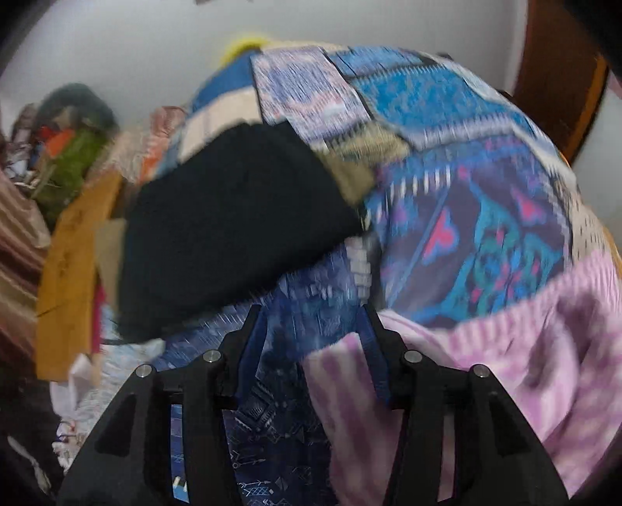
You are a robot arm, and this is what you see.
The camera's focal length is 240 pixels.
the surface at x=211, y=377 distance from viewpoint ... 6.8 cm
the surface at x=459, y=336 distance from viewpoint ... 11.3 cm
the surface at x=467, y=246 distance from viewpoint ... 12.7 cm
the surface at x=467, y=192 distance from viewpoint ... 14.3 cm
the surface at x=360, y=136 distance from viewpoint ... 27.9 cm
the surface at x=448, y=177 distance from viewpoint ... 15.6 cm
